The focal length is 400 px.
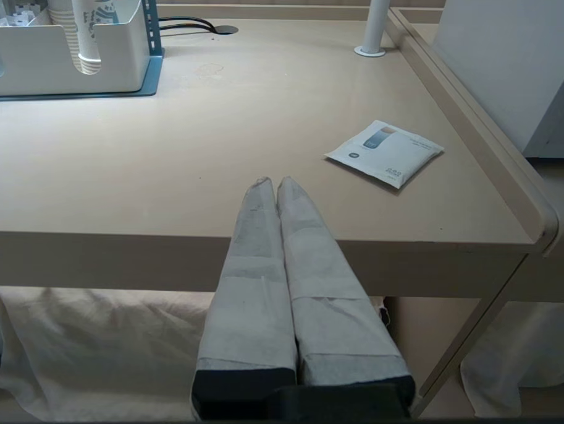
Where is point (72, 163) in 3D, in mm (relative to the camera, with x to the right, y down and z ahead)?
(-257, -59, 478)

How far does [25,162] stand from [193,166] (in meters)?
0.210

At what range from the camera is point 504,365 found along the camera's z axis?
791 mm

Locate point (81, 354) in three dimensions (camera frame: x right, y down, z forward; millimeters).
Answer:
(-378, 270, 733)

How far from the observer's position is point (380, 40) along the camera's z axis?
2.764 feet

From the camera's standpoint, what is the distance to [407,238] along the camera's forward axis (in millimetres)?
421

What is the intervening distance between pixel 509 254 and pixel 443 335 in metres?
0.216

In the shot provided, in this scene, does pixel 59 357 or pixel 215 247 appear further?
pixel 59 357

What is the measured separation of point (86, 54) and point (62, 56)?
3.3 cm

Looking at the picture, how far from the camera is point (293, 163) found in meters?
0.505

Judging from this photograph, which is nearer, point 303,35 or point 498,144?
point 498,144

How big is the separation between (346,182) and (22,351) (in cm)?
68.1

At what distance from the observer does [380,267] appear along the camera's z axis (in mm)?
440

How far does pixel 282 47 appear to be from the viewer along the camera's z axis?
0.800 m

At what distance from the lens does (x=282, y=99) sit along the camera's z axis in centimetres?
63.3

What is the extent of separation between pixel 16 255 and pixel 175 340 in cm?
37.4

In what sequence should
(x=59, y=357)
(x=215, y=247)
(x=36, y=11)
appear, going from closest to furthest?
1. (x=215, y=247)
2. (x=36, y=11)
3. (x=59, y=357)

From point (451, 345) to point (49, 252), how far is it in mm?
536

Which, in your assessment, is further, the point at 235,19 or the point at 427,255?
the point at 235,19

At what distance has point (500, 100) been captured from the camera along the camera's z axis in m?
0.563

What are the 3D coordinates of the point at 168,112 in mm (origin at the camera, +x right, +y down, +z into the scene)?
(-165, -145, 584)

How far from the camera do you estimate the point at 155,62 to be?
0.710 metres

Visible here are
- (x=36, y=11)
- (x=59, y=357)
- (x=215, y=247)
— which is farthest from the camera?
(x=59, y=357)
